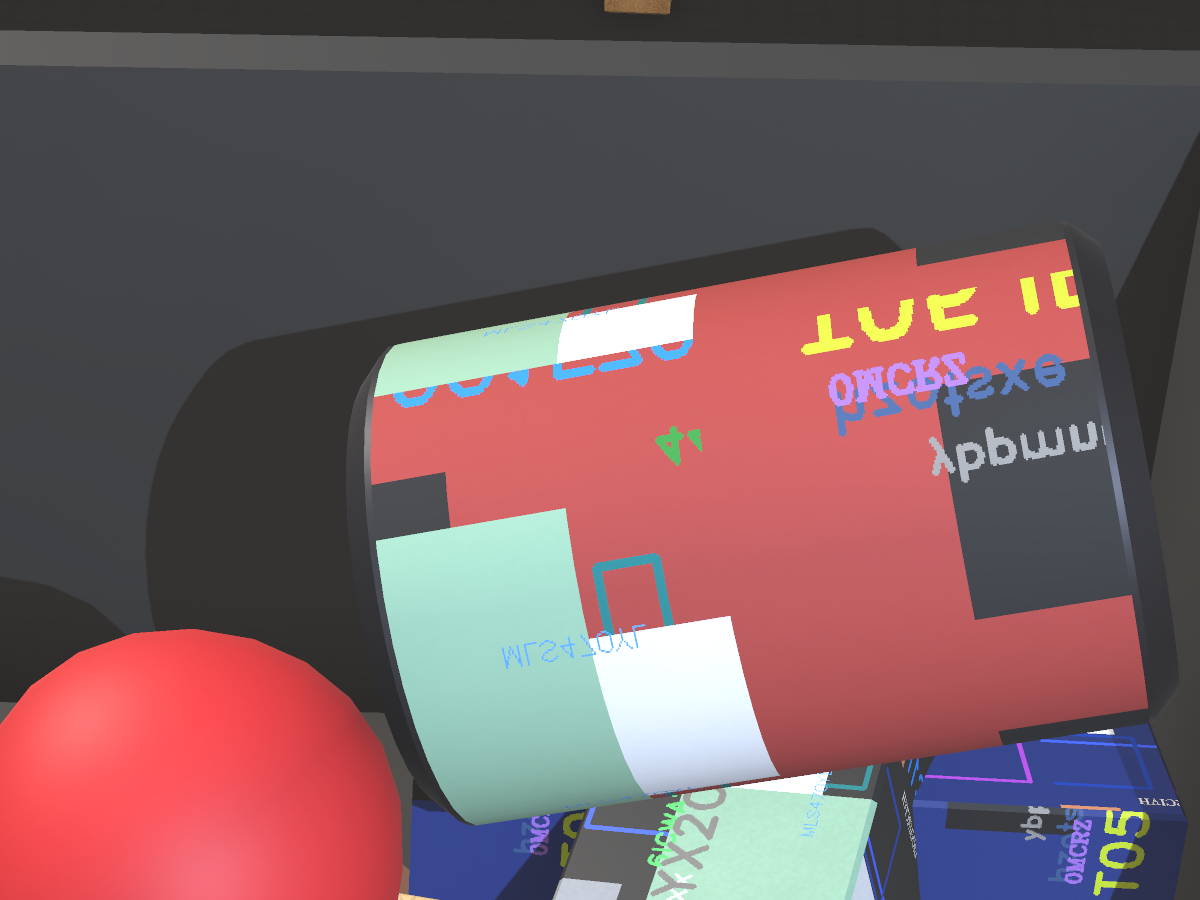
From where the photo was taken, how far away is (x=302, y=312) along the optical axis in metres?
0.485

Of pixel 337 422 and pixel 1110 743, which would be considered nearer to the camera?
pixel 1110 743

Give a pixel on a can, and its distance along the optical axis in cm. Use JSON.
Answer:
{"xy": [761, 530], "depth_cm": 33.9}

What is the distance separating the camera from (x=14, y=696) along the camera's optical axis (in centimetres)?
56.1

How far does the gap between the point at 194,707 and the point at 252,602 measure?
0.710ft

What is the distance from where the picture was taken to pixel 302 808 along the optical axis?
12.61 inches

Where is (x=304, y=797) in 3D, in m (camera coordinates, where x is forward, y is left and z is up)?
(0.321, 0.038, -0.044)

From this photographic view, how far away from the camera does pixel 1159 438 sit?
0.495m

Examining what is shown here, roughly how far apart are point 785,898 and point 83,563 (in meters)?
0.216

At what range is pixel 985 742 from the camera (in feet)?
1.178

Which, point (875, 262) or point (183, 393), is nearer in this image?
point (875, 262)

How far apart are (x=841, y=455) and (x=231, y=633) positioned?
23.8 centimetres

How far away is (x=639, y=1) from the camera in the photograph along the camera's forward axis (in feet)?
8.394

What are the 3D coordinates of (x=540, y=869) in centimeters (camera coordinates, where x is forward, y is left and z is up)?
(40.7, 1.0, -6.8)

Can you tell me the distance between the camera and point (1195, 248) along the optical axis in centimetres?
46.3

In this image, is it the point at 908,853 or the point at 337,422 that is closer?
the point at 908,853

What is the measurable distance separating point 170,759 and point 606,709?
64 mm

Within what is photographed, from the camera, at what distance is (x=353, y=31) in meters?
2.552
